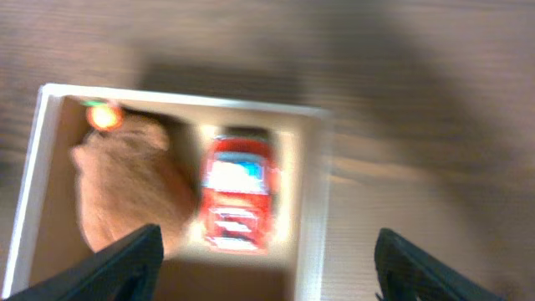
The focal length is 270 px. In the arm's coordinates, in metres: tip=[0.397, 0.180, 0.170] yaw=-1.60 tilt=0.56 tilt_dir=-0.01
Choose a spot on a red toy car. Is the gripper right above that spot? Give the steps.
Red toy car: at (240, 174)
Where the gripper would land: (266, 214)
Error right in the picture ≈ -0.020 m
Error up in the picture ≈ 0.031 m
Picture right, in the arm's axes = (cos(yaw), sin(yaw)) = (cos(-1.60), sin(-1.60)) = (-0.029, -1.000)
Picture up, in the arm's axes = (-sin(yaw), cos(yaw)) = (1.000, -0.029)
Move = error right × picture right + error up × picture up = -0.020 × (-0.029, -1.000) + 0.031 × (1.000, -0.029) = (0.032, 0.019) m
New position = tip + move = (0.397, 0.180) + (0.032, 0.019) = (0.429, 0.199) m
Distance to move = √(0.032² + 0.019²) = 0.037 m
Lined up (within 0.02 m)? 0.037 ≥ 0.02, so no
